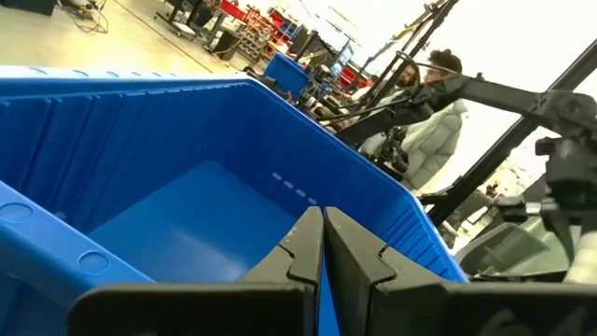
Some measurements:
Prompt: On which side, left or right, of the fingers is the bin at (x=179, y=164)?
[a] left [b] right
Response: a

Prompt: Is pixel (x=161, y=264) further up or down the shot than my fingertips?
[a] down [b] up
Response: a

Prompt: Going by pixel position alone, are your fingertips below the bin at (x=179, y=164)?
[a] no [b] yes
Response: b

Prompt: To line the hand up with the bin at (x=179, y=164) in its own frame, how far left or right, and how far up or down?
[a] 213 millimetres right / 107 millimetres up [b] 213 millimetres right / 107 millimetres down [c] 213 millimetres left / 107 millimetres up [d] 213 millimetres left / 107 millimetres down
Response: d

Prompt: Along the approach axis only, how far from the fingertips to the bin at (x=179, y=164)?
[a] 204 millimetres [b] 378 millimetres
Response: b

